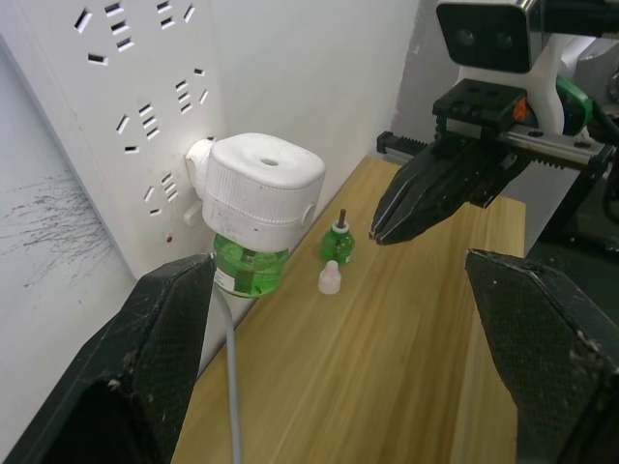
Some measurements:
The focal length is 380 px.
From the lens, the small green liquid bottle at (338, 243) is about 47.7 cm away.
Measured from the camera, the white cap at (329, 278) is 45.4 cm away.
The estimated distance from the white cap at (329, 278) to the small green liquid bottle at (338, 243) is 4.9 cm.
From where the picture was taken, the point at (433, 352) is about 40.6 cm away.
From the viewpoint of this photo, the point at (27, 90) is 12.7 cm away.
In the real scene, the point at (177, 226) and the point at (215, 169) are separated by 6.5 cm, point to point.
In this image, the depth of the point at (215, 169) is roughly 17.1 cm.
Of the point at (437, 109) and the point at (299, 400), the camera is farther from the point at (299, 400).
